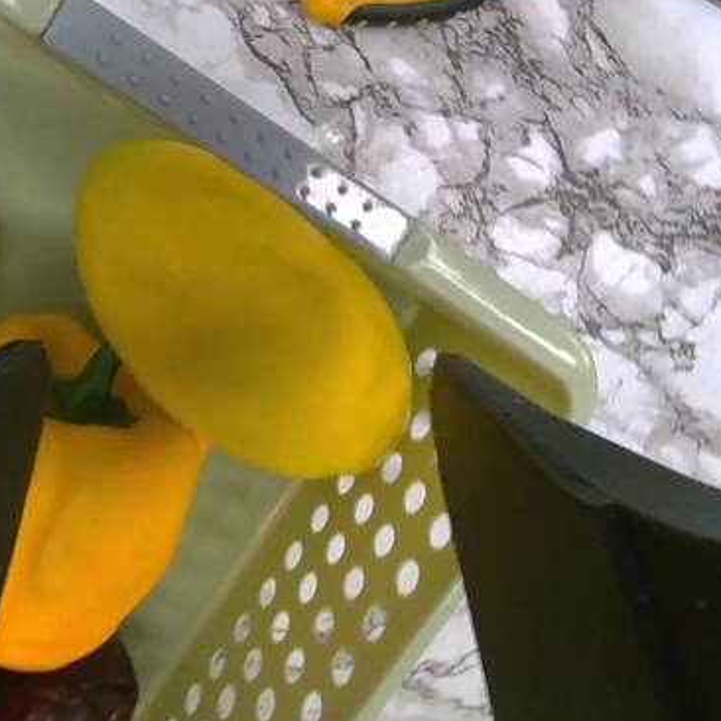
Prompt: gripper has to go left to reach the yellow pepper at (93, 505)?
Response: Yes

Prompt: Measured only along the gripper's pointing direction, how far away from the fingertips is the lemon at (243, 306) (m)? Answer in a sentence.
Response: The lemon at (243, 306) lies ahead of the gripper tips, along the gripper axis, by 0.013 meters.

